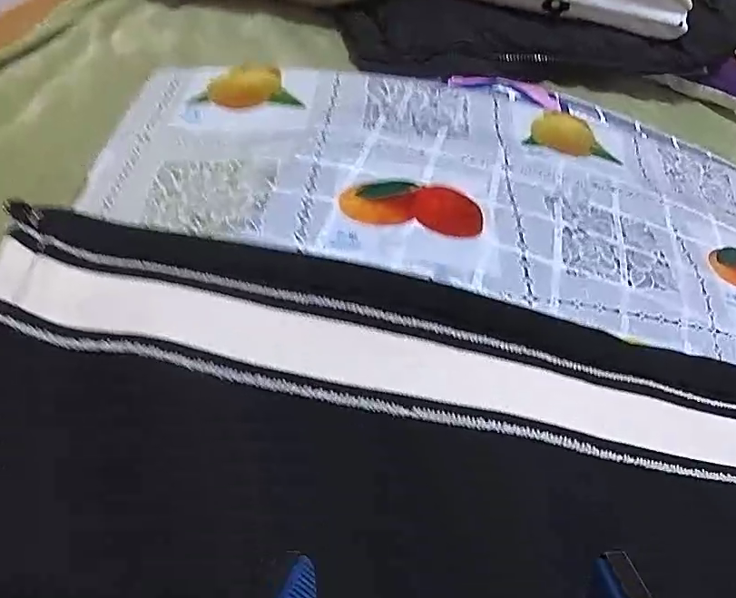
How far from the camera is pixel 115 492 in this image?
0.565 feet

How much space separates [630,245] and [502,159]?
106 mm

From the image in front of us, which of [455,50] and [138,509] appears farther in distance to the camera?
[455,50]

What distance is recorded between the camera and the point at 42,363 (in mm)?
202

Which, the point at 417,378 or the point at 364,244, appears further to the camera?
the point at 364,244

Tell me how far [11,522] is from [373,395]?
146 mm

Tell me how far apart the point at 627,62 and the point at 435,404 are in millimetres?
484

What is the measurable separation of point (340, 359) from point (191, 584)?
0.332 feet

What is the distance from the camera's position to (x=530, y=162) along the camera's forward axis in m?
0.377

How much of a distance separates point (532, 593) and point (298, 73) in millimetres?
401

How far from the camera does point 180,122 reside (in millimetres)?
364

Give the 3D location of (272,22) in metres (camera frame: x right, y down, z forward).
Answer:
(-0.105, -0.289, 0.524)

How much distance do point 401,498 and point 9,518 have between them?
0.144 m

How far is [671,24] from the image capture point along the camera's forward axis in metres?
0.493

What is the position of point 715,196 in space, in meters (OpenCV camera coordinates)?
(0.286, -0.102, 0.405)

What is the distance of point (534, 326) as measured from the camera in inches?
9.55

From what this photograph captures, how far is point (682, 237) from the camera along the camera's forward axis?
0.349 meters

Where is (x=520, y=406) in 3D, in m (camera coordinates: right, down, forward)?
(0.060, 0.042, 0.212)

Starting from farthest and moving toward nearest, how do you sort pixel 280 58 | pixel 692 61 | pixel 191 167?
pixel 692 61 → pixel 280 58 → pixel 191 167

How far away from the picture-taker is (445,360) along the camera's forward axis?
0.223m

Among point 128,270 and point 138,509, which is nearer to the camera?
point 138,509

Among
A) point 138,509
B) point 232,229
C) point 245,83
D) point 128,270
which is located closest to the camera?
point 138,509

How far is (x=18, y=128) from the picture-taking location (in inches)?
14.28
